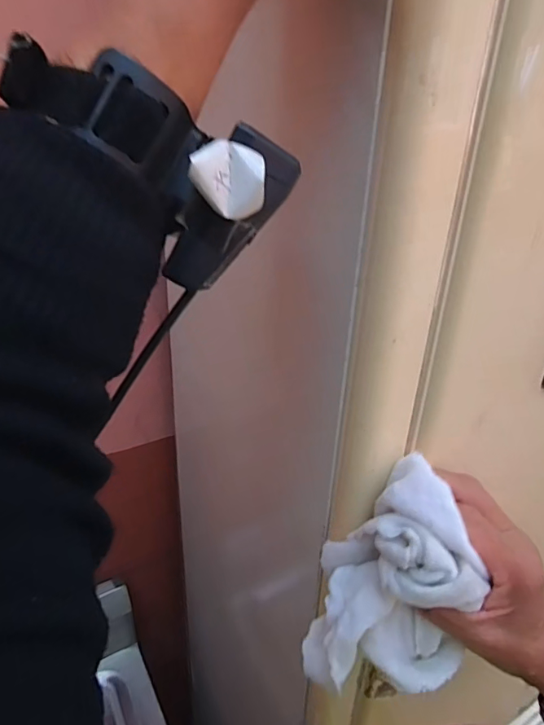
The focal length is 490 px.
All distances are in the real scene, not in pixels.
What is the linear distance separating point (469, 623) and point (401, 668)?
0.045 meters

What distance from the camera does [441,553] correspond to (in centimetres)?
24.9

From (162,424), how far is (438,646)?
1.436 feet

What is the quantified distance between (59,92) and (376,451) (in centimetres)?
22.6

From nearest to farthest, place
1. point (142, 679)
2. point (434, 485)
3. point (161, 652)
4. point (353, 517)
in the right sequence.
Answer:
point (434, 485) → point (353, 517) → point (142, 679) → point (161, 652)

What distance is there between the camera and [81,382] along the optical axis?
0.183 meters

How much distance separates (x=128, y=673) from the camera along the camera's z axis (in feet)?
2.331

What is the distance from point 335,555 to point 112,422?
38.9 cm

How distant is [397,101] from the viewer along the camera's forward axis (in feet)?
0.672

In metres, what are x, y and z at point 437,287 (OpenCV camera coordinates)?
(0.083, -0.037, 0.245)

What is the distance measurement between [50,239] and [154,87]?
64mm

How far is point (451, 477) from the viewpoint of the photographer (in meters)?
0.282

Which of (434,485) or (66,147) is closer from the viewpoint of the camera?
(66,147)

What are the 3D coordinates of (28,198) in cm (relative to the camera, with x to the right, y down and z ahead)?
(-8.0, -5.4, 16.0)

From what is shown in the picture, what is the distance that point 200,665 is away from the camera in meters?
0.806

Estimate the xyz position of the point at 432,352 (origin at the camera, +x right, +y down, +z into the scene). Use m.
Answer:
(0.087, -0.006, 0.265)

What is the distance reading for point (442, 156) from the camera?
0.215m

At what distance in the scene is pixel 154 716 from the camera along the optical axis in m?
0.674

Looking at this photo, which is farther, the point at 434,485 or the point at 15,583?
the point at 434,485

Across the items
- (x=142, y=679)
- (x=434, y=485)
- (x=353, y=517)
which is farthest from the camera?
(x=142, y=679)

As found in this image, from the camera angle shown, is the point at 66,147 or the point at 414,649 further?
the point at 414,649

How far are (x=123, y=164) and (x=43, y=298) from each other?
2.14 inches

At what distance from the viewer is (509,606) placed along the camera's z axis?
0.856ft
